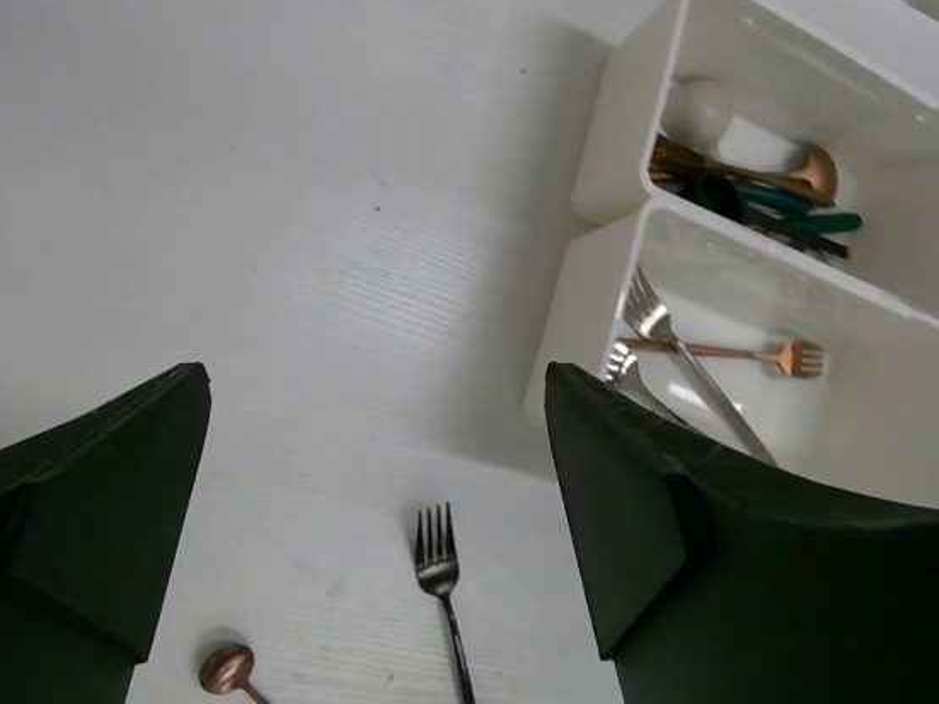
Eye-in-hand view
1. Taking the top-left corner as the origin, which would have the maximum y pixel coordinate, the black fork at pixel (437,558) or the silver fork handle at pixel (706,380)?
The black fork.
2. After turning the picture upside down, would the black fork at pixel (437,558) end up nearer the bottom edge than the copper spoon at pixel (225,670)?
Yes.
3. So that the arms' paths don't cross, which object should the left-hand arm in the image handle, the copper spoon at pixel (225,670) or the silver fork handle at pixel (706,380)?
The copper spoon.
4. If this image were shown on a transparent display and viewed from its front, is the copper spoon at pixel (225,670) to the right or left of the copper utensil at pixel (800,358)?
Left.
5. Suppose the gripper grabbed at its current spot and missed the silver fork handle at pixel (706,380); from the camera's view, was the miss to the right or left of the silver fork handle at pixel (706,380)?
Left.
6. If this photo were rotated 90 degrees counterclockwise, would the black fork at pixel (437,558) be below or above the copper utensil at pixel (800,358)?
Below.
